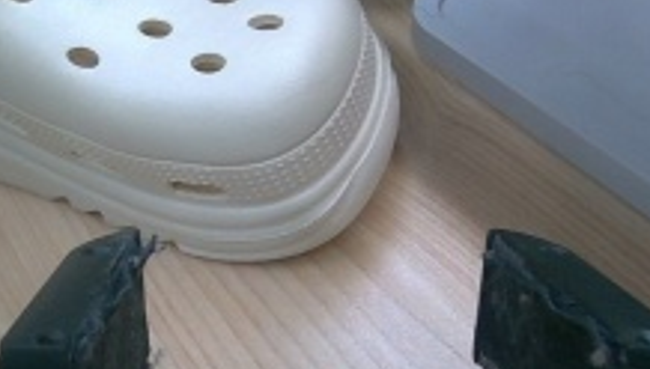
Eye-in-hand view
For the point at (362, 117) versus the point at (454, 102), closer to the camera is the point at (362, 117).
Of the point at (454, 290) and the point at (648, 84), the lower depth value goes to the point at (454, 290).
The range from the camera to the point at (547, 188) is 21.1 cm.
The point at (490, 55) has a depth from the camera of 23.6 cm.
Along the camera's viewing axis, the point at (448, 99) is 23.7 cm out.
